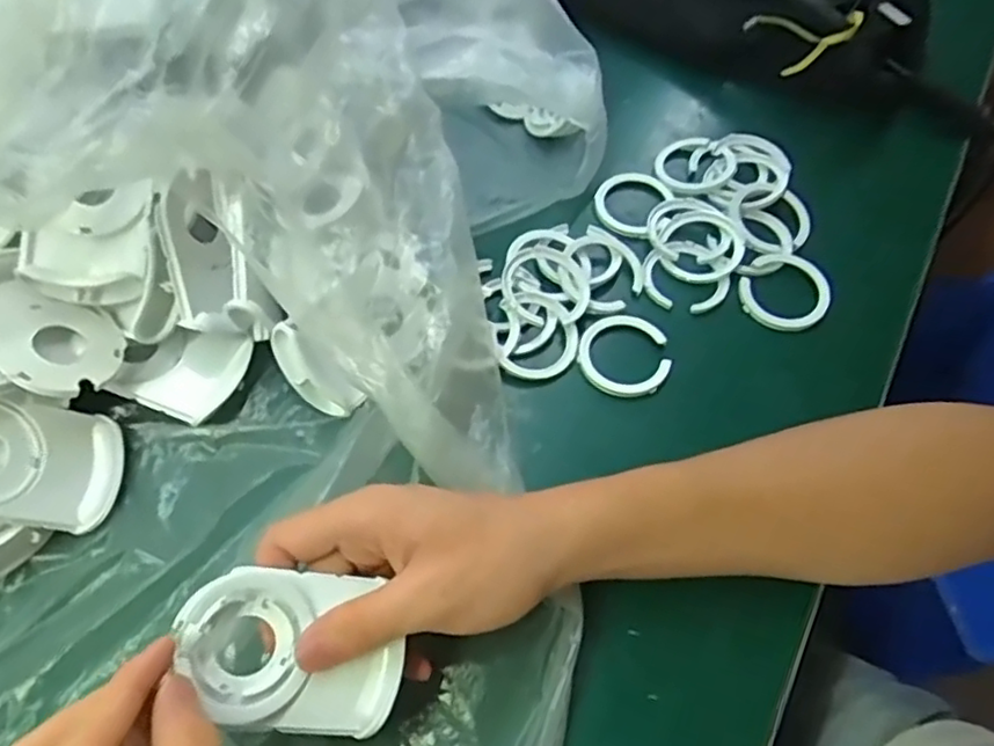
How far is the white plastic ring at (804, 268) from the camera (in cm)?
42.7
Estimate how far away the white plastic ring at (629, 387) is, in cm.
40.8
